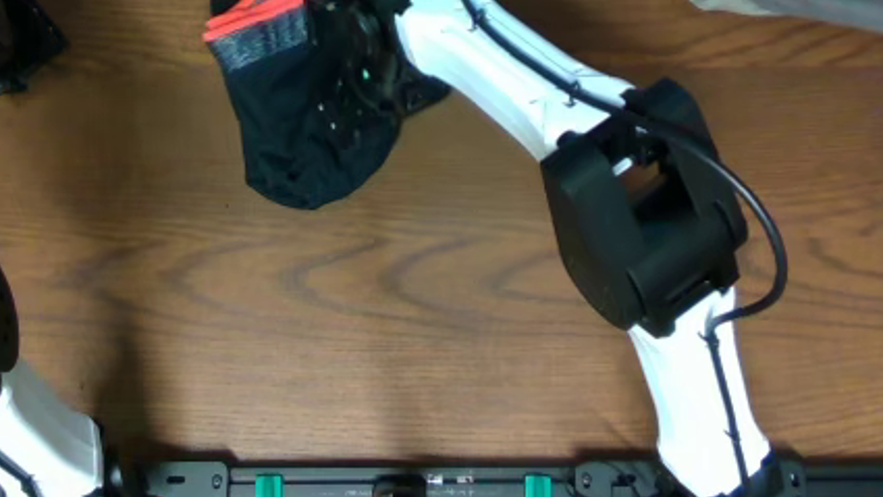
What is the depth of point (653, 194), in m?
0.56
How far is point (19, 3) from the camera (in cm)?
82.8
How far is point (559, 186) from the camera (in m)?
0.52
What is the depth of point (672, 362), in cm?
58.5
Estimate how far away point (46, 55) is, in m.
0.83
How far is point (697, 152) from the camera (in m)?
0.53
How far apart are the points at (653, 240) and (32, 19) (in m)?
0.56
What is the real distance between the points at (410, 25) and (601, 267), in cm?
20.9
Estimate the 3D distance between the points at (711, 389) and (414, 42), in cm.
29.8
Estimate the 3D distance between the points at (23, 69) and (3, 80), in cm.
2.0
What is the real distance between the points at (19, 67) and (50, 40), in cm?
3.5
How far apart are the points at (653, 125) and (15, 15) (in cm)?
54.8
